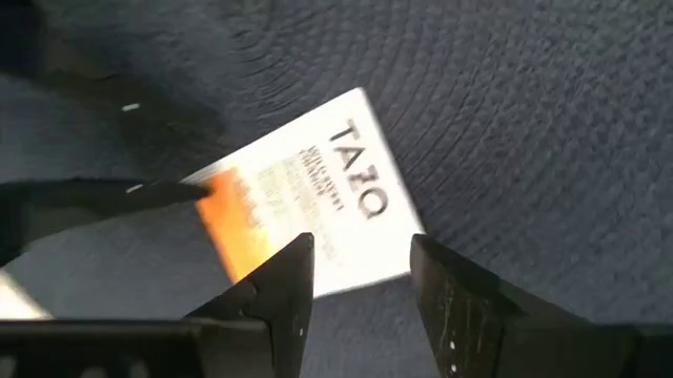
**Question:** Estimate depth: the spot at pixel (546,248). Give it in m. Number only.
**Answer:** 0.120

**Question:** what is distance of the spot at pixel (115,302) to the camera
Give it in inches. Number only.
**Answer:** 7.1

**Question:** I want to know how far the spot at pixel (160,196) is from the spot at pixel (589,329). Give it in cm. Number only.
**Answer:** 13.5

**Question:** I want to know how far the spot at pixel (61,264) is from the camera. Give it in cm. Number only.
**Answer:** 18.3

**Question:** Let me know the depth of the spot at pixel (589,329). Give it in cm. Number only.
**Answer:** 4.3

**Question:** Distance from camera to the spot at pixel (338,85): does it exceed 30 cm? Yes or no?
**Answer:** No.

